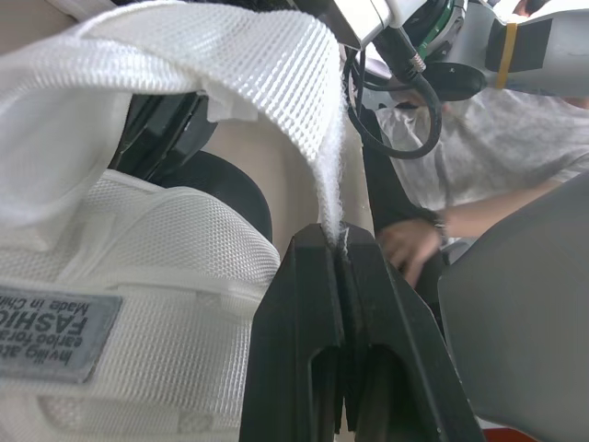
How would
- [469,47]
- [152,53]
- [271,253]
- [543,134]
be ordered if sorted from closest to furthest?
1. [152,53]
2. [271,253]
3. [469,47]
4. [543,134]

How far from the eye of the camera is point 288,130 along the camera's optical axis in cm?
6.7

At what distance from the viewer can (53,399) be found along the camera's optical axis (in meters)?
0.073

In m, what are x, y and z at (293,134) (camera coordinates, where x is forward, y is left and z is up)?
(0.068, 0.001, 0.016)

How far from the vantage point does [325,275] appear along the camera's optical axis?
6.8 cm

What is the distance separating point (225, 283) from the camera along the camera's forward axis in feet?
0.351

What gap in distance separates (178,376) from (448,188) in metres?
0.849

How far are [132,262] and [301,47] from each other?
71 mm

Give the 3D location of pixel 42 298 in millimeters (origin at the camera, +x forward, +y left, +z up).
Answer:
(83, 59, -18)

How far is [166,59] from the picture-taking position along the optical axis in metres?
0.060

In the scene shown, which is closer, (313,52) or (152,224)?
(313,52)

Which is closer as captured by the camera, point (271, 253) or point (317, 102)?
point (317, 102)

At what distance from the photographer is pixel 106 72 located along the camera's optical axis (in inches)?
2.25

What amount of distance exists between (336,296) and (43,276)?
0.234 feet

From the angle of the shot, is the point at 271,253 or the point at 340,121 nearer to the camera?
the point at 340,121

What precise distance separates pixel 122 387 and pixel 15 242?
4.5 centimetres

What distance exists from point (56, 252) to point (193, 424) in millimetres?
55

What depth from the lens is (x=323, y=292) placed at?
0.065 metres

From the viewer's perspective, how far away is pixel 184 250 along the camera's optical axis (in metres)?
0.109

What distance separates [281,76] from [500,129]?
0.873 meters

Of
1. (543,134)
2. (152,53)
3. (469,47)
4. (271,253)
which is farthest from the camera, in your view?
(543,134)

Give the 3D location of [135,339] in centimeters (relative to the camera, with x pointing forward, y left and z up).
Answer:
(8.1, 3.6, -2.6)

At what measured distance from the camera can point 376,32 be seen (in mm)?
135
